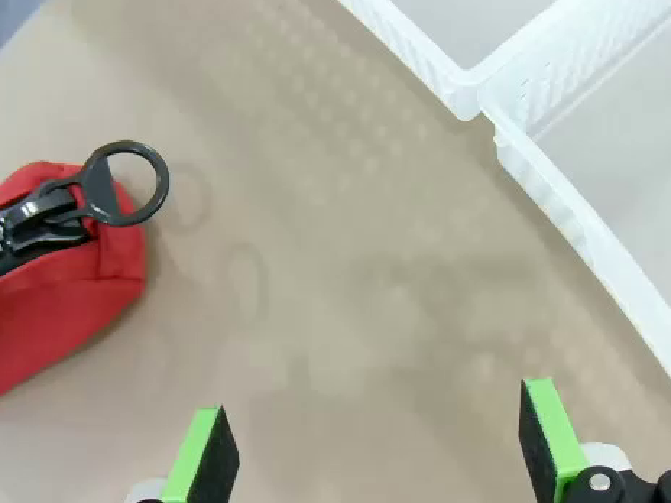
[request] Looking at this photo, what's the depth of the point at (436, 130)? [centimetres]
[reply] 25.0 cm
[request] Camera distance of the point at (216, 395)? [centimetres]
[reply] 26.0 cm
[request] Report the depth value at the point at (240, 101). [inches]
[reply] 10.8 in
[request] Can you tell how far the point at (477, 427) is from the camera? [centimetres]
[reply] 23.0 cm
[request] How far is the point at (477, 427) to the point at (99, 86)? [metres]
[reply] 0.295 m
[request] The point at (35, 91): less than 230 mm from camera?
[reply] no
